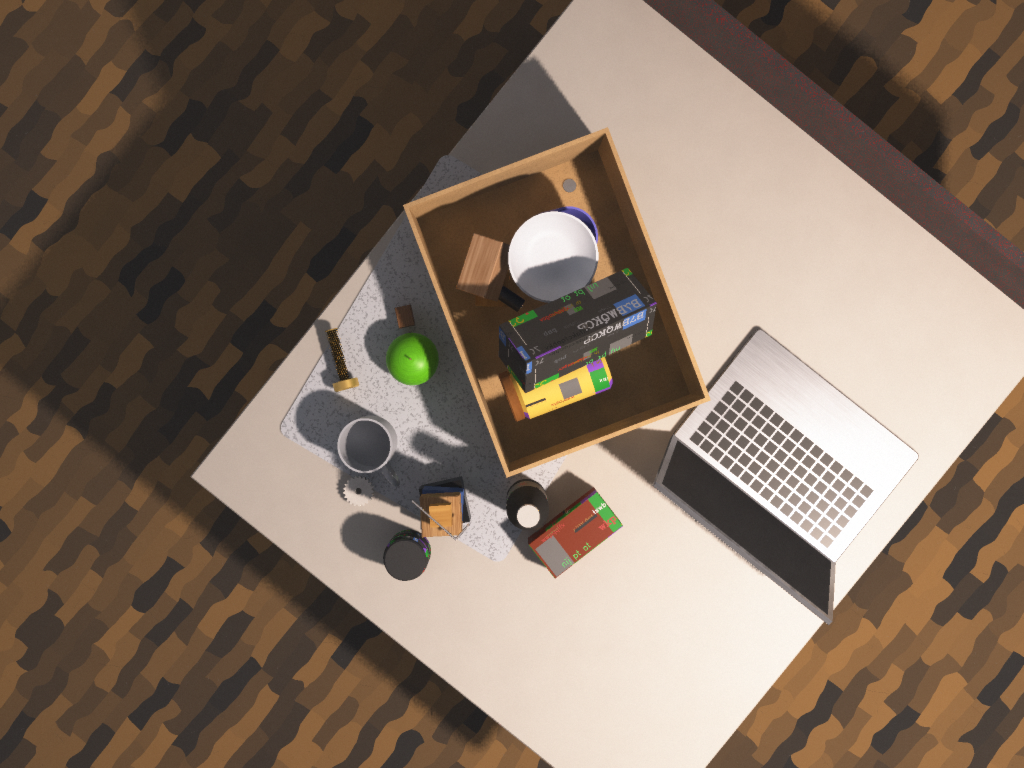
**depth of the block near x=438, y=499
Give it in m. Leave out the unit.**
1.97

**Is the spot at pixel x=15, y=181 nearer to the point the photo was taken from than the bolt near x=340, y=363?**
No

**depth from camera for the laptop near x=782, y=468
Give it in m. Leave out the unit.**
2.13

**depth from camera for the jar near x=407, y=555
Give it in m. Leave out the unit.**
2.05

**Along the viewing direction, how far away is the spot at pixel x=845, y=432? Give it in m. Leave out the unit.**
2.13

**Checking: how far is the spot at pixel x=246, y=179 from my camera right now? Give it in m. Leave out the unit.**
2.75

**If I drew a straight line from the laptop near x=782, y=468 to the spot at pixel x=989, y=762, how long would it be? Give it in m. Leave out the unit.**
1.03

**Compute the depth of the spot at pixel x=462, y=273 in camera coordinates. Give it in m. Leave out the unit.**
2.01

